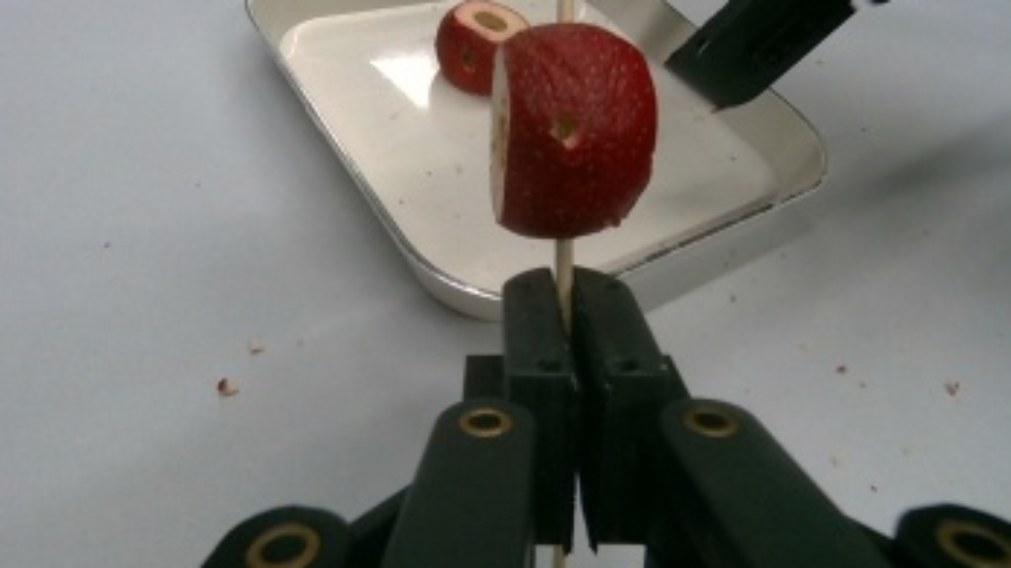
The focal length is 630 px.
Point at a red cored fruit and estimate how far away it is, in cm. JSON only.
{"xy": [575, 103], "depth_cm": 7.9}
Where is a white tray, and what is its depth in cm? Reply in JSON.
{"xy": [348, 10], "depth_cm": 22.1}
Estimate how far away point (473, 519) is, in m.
0.06
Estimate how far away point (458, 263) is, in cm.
16.3
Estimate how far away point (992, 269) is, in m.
0.21
